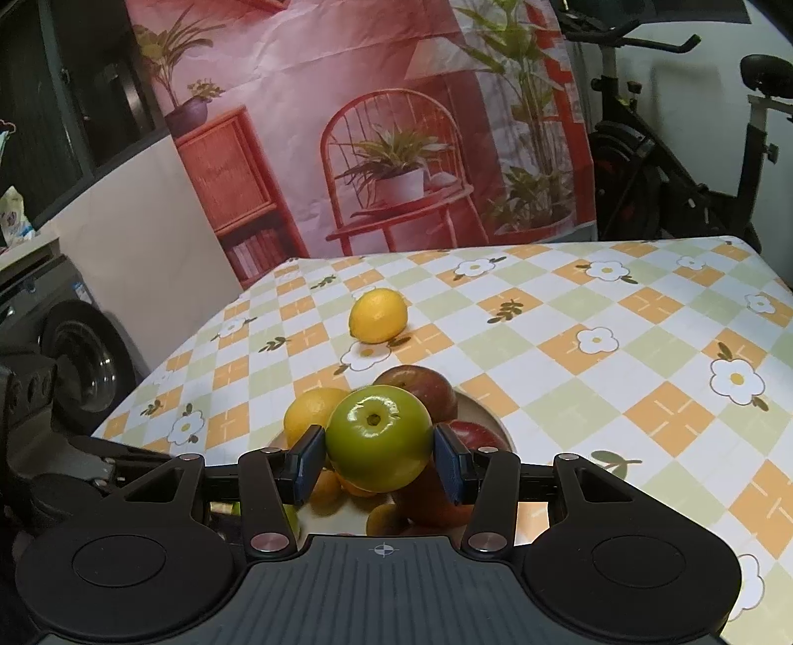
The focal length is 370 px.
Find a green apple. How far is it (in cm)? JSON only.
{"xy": [378, 433], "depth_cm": 12.8}
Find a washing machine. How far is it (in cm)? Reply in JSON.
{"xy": [84, 332], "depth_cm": 99.6}
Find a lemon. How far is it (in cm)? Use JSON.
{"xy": [378, 316], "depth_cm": 37.1}
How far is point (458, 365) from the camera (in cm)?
33.0
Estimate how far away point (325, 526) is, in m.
0.23
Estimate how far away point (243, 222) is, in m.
0.90
